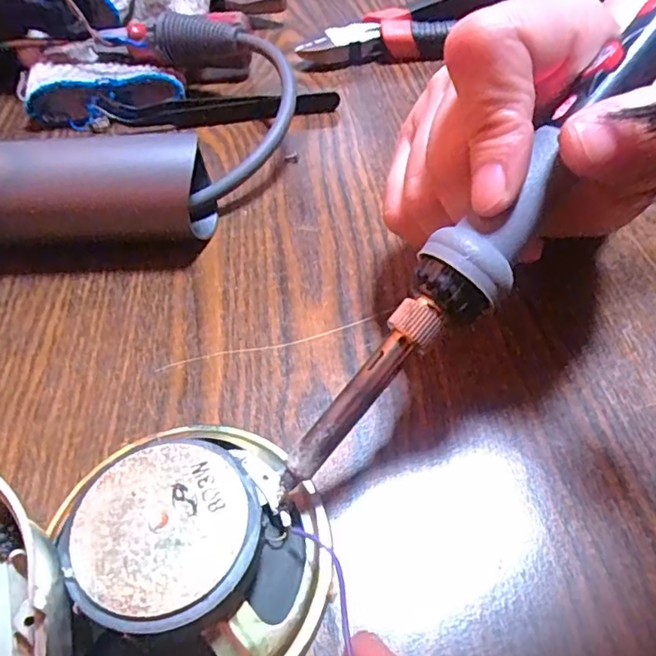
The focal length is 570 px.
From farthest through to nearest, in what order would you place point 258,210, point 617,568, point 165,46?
1. point 165,46
2. point 258,210
3. point 617,568

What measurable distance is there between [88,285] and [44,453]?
7.0 centimetres

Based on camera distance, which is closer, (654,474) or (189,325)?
(654,474)

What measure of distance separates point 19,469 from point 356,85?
25.2 centimetres

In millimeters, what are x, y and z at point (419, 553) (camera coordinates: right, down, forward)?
(24, 58, 147)

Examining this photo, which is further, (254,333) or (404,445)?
(254,333)

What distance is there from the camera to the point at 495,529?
151 mm

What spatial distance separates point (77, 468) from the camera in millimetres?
163

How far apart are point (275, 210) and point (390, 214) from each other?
79 millimetres

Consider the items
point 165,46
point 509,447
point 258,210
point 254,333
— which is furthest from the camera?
point 165,46

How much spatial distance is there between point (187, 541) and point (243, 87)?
0.258 metres

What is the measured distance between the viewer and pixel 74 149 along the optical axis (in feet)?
0.683

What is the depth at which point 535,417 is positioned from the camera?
0.562 ft

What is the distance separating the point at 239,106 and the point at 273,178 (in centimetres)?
5.6

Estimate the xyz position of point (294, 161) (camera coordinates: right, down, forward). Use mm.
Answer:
(-16, -77, 264)

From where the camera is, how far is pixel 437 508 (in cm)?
15.5

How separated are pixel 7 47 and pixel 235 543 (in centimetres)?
30.4

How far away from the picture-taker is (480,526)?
15.2 cm

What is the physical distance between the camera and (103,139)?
0.208m

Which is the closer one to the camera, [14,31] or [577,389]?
[577,389]

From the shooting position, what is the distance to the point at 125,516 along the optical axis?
0.422 ft

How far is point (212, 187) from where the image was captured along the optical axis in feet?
0.761

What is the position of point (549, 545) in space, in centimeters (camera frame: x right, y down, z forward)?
(5.6, 5.5, 14.6)
